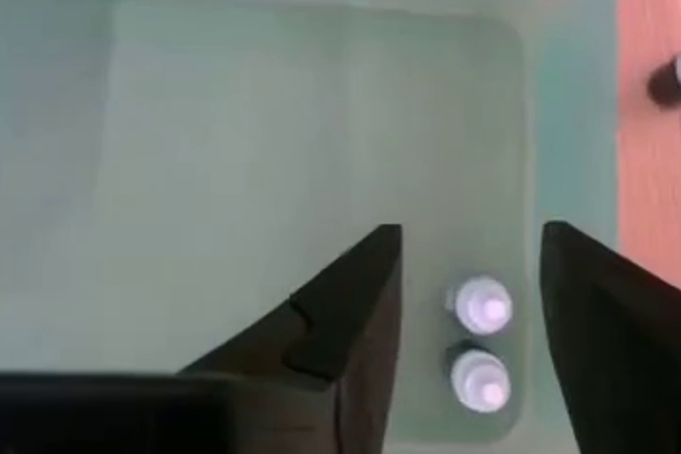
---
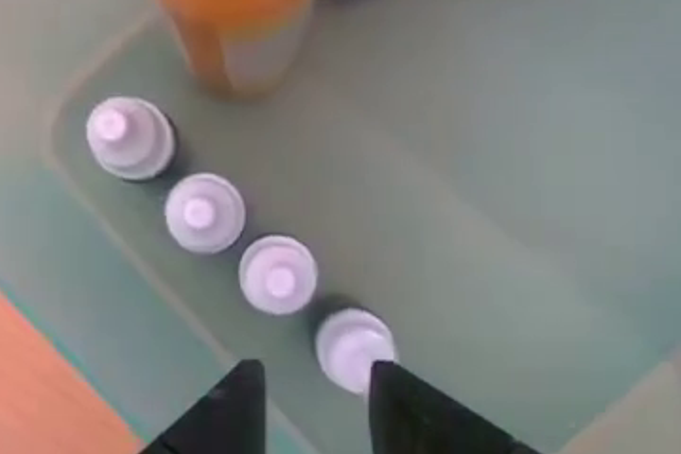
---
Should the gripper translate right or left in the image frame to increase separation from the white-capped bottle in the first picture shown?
Left.

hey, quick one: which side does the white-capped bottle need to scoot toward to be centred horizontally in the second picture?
Right.

